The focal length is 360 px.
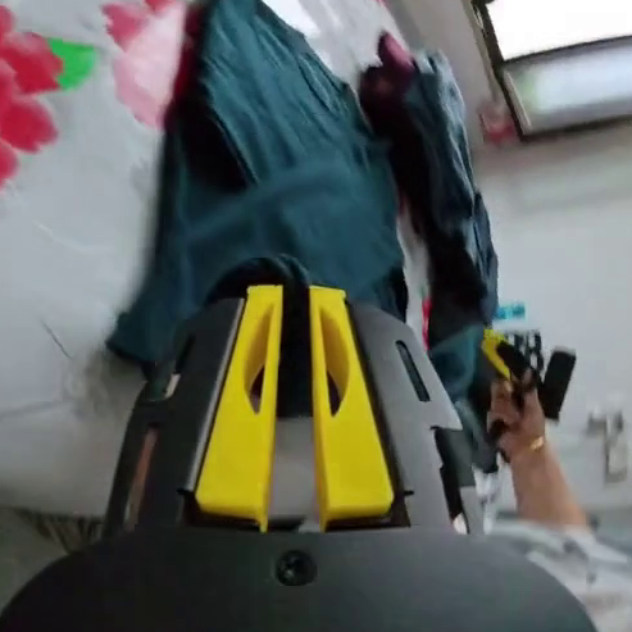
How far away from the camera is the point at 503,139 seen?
1.914 metres

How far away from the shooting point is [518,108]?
1.708 m

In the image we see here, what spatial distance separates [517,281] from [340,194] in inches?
67.76

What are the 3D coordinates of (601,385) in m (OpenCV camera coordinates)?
(1.374, 0.357, 1.407)

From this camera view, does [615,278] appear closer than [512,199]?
Yes

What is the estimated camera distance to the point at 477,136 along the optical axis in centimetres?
206.3

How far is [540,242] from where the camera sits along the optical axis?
1.771 m

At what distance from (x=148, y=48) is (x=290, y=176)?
195 millimetres

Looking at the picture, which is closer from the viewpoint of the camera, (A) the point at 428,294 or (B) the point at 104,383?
(B) the point at 104,383

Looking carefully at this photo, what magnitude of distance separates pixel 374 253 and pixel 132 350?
0.422 metres

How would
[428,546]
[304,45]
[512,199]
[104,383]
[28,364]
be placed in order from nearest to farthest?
1. [428,546]
2. [28,364]
3. [104,383]
4. [304,45]
5. [512,199]

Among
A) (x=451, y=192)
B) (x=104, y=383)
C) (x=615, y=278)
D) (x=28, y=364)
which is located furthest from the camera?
(x=615, y=278)

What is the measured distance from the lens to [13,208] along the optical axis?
6.03 inches

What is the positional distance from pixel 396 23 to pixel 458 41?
43.8cm

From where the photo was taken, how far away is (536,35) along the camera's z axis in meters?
1.568

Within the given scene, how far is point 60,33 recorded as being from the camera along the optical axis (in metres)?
0.167

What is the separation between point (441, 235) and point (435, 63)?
43.8 cm

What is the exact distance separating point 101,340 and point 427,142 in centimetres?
73.2

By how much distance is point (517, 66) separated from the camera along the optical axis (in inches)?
68.20

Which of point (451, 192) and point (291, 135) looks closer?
point (291, 135)

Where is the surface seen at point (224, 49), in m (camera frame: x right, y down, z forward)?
(-0.090, -0.263, 0.289)

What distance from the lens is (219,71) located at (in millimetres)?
280

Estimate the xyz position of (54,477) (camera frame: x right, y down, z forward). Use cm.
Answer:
(-14.9, 9.6, 16.3)
